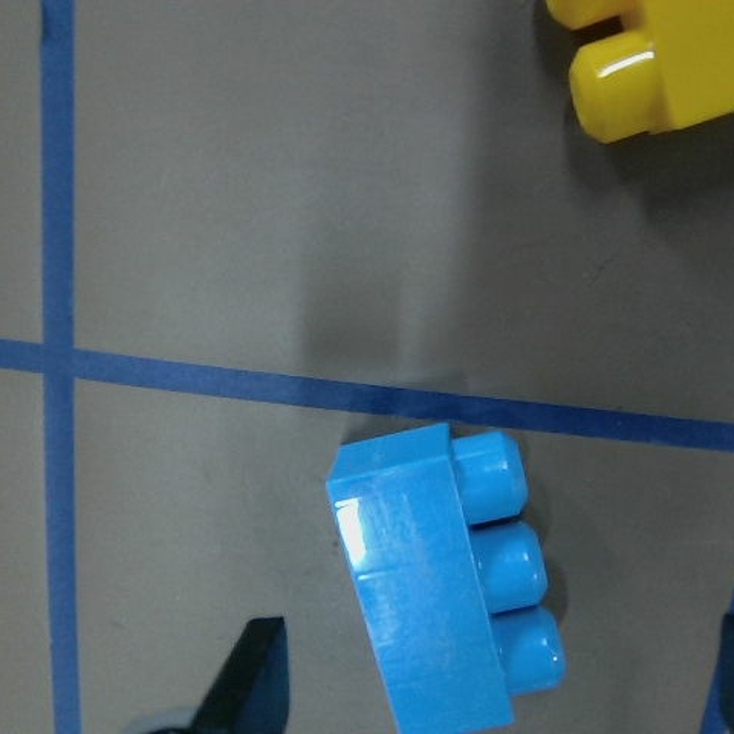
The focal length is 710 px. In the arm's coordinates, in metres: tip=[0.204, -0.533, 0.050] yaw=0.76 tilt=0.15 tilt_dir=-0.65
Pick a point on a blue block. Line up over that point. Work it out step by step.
Blue block: at (450, 589)
Where the gripper would land: (491, 521)
Gap right in the image ≈ -0.013 m
Gap up in the image ≈ -0.018 m
Image right, in the arm's axes = (cos(yaw), sin(yaw)) = (cos(0.76), sin(0.76)) = (0.725, 0.689)
Image up, in the arm's axes = (-sin(yaw), cos(yaw)) = (-0.689, 0.725)
Move = gap right * image right + gap up * image up = -0.013 * (0.725, 0.689) + (-0.018) * (-0.689, 0.725) = (0.003, -0.022) m
New position = tip + move = (0.204, -0.533) + (0.003, -0.022) = (0.207, -0.555) m
Length of the move = sqrt(0.003^2 + (-0.022)^2) = 0.022 m
Lined up before moving (within 0.02 m)? 0.022 >= 0.02, so no
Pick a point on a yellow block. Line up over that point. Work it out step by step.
Yellow block: at (690, 61)
Where the gripper would land: (491, 521)
Gap right in the image ≈ 0.051 m
Gap up in the image ≈ 0.124 m
Image right, in the arm's axes = (cos(yaw), sin(yaw)) = (cos(0.76), sin(0.76)) = (0.725, 0.689)
Image up, in the arm's axes = (-sin(yaw), cos(yaw)) = (-0.689, 0.725)
Move = gap right * image right + gap up * image up = 0.051 * (0.725, 0.689) + 0.124 * (-0.689, 0.725) = (-0.048, 0.125) m
New position = tip + move = (0.204, -0.533) + (-0.048, 0.125) = (0.156, -0.408) m
Length of the move = sqrt((-0.048)^2 + 0.125^2) = 0.134 m
Lined up before moving (within 0.02 m)? 0.134 >= 0.02, so no
